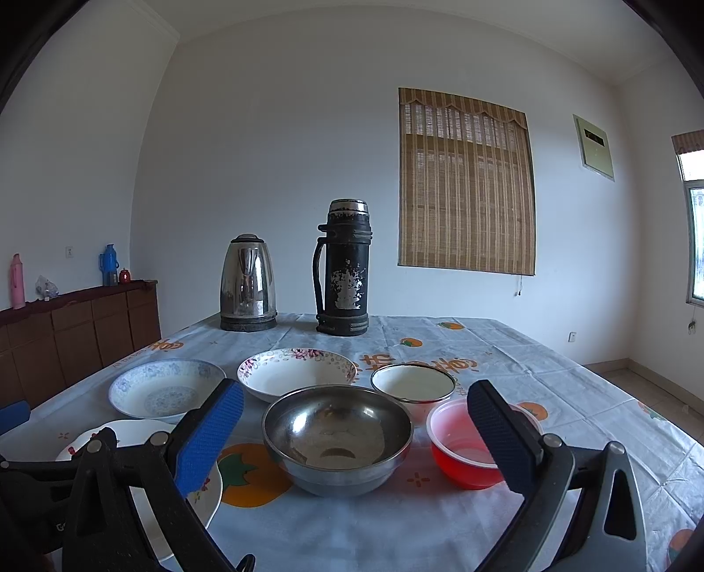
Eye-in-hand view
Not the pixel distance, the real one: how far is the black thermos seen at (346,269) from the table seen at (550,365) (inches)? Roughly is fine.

~20 inches.

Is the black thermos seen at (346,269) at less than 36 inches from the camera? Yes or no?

Yes.

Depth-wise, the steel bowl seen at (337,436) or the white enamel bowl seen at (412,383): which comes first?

The steel bowl.

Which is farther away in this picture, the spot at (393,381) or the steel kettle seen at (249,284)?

The steel kettle seen at (249,284).

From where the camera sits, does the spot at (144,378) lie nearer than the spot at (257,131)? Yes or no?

Yes.

